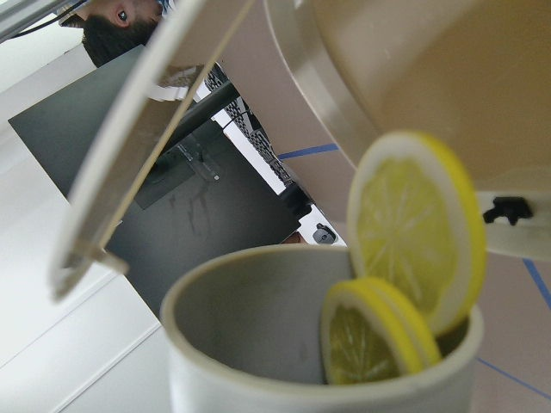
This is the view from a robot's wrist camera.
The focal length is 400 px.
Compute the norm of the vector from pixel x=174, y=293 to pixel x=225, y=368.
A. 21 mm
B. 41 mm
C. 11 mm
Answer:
B
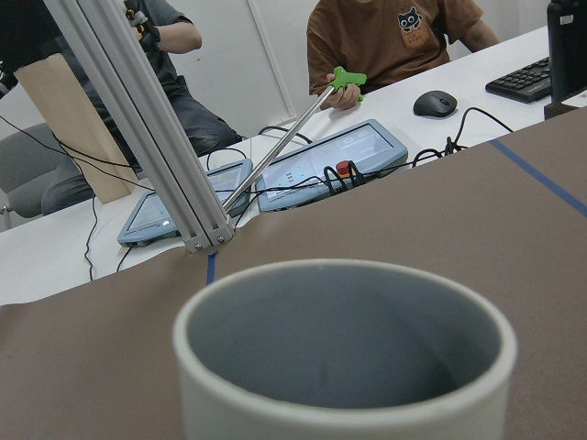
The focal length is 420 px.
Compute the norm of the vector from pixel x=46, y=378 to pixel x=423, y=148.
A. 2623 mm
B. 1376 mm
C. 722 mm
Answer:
C
